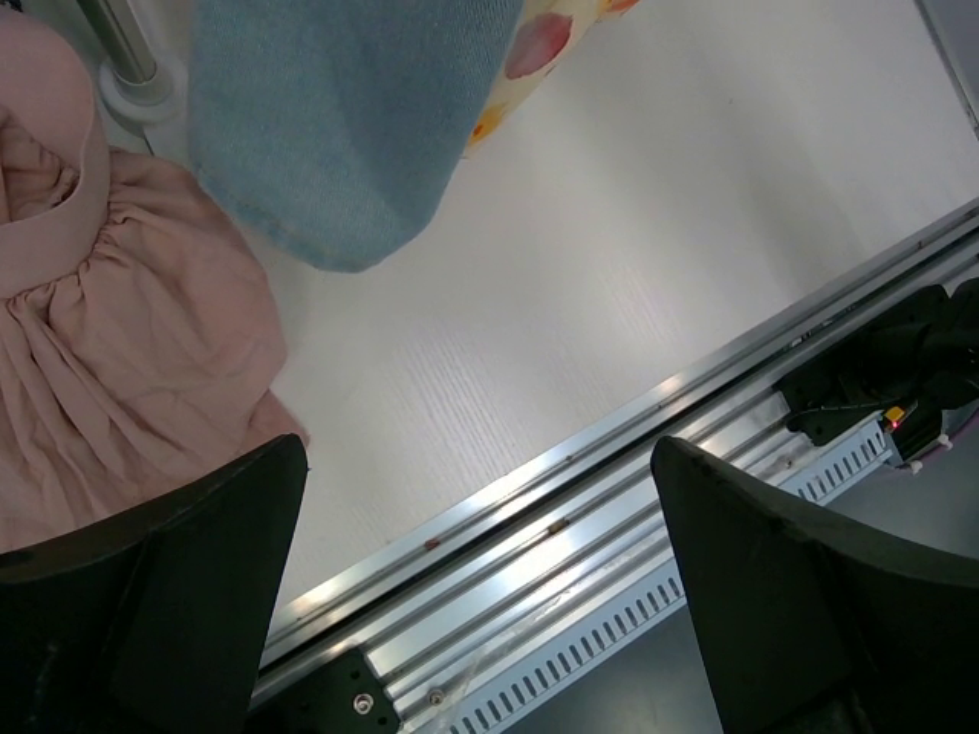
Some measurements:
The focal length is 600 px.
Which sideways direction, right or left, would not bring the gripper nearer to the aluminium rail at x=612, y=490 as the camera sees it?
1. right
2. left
2.
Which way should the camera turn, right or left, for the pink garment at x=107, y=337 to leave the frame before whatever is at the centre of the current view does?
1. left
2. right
2.
